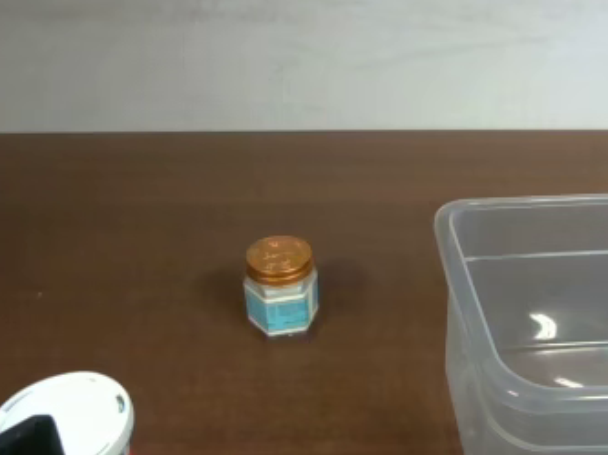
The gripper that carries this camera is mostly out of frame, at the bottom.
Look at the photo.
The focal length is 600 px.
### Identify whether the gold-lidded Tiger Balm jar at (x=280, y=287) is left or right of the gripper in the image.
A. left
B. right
A.

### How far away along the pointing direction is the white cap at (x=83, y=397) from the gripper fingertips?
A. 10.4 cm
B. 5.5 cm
B.

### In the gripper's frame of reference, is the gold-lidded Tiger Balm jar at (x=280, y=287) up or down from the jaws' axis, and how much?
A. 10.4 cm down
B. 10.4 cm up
A.

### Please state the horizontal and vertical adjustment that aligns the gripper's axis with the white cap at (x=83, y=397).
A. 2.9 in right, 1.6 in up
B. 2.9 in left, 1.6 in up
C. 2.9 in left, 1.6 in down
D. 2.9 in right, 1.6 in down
C.

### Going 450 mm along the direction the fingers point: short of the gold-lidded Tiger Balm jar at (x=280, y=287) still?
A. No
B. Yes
A.

